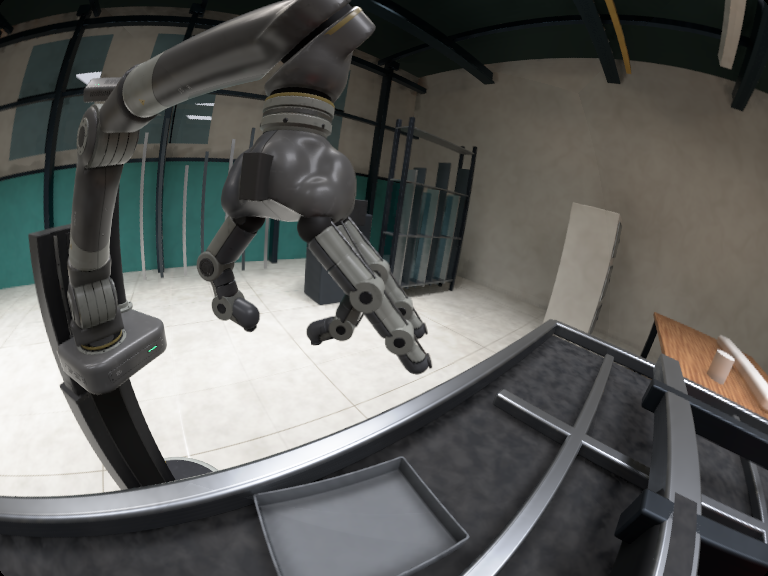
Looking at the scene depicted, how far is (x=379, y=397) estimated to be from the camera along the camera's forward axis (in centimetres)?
209.8

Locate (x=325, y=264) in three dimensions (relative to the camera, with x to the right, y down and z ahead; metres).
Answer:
(-0.040, -0.016, 0.193)

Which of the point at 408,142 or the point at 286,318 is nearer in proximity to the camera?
the point at 286,318

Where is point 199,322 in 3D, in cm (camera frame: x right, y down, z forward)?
(-201.0, 37.6, 267.5)

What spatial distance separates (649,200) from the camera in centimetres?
304.1

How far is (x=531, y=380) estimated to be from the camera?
0.90m

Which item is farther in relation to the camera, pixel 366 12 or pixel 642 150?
pixel 366 12

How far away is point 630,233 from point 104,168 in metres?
5.48

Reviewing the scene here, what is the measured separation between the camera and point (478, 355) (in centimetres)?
291.7

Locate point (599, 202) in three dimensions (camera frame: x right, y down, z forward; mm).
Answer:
(3633, -1441, 3749)

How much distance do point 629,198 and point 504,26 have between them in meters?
3.44

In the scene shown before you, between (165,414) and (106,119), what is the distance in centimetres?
196.1

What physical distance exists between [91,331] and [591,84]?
6.48 meters

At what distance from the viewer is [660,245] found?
3.00 metres

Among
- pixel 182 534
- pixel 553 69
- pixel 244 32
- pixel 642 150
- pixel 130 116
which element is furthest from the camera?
pixel 553 69

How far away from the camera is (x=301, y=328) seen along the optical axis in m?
2.98

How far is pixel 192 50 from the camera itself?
163mm

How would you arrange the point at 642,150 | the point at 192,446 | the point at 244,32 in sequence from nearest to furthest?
the point at 244,32
the point at 192,446
the point at 642,150

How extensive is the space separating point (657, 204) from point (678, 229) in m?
0.53

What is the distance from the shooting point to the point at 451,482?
1.616 feet

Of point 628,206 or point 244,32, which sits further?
point 628,206

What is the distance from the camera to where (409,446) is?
0.59m

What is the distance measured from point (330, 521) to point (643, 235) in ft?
17.26
